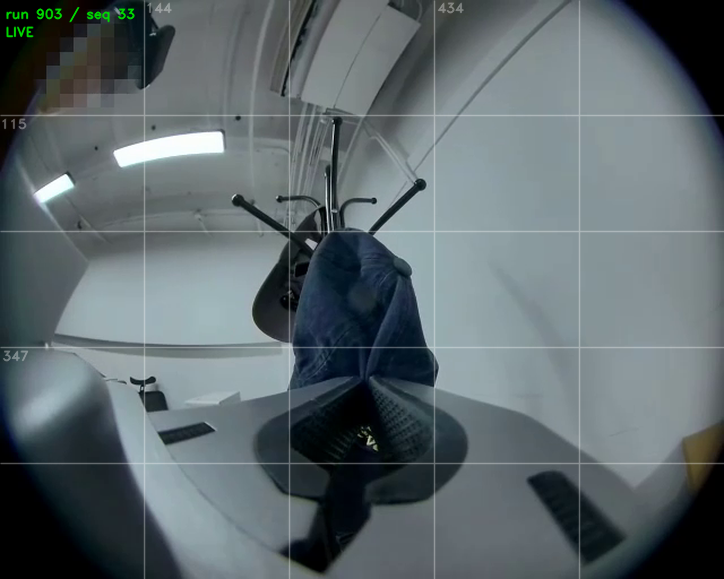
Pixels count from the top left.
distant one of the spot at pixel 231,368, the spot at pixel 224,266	spot at pixel 224,266
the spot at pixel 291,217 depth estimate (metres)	2.17
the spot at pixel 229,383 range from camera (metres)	1.63
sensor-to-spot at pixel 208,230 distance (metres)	1.96
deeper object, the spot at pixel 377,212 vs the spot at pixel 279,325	spot at pixel 377,212
